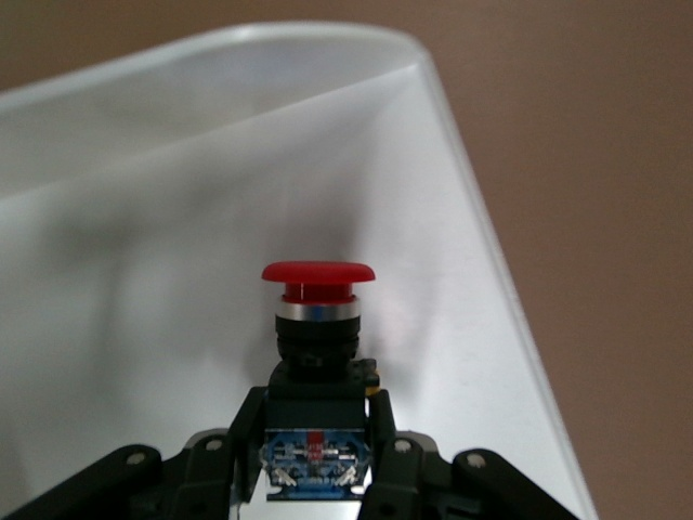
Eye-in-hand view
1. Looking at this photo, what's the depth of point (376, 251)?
18.4 cm.
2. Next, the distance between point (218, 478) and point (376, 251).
10.9 cm.
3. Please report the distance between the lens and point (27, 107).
16.3 cm.
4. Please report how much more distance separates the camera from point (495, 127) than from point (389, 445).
8.9 cm.
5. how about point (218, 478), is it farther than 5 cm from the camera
Yes.
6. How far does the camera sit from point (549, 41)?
20.8 cm.
